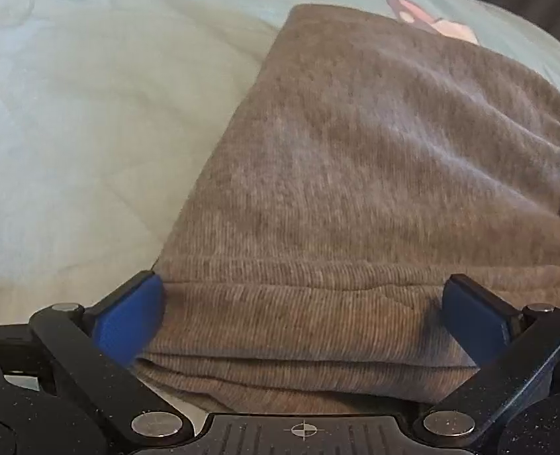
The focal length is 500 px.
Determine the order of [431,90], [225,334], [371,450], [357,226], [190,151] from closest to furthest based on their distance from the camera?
[371,450]
[225,334]
[357,226]
[431,90]
[190,151]

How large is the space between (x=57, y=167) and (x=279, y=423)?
0.174 metres

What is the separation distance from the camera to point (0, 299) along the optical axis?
159 millimetres

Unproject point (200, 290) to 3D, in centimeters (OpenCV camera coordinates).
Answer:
(-2.1, 1.7, 13.2)

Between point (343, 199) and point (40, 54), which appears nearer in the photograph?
point (343, 199)

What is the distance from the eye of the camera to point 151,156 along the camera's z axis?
22.7cm

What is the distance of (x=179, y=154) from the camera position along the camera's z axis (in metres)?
0.235

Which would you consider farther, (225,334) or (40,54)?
(40,54)

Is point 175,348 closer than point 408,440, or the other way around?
point 408,440

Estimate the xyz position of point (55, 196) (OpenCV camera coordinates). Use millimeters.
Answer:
(-94, -11, 194)

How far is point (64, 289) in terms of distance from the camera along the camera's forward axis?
6.88 inches

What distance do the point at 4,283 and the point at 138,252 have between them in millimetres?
57

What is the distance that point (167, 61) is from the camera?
0.268 metres

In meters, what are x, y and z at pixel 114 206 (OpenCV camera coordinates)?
(-0.070, -0.008, 0.205)

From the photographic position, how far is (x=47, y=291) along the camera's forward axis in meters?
0.171

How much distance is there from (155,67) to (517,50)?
46.7 centimetres

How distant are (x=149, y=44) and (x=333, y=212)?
0.177 metres

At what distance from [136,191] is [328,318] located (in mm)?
118

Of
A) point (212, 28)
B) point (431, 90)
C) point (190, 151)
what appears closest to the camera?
point (431, 90)

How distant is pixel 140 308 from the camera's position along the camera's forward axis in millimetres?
119

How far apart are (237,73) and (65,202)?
13.9cm

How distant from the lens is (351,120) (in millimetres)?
183

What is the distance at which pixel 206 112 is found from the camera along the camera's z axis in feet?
0.847
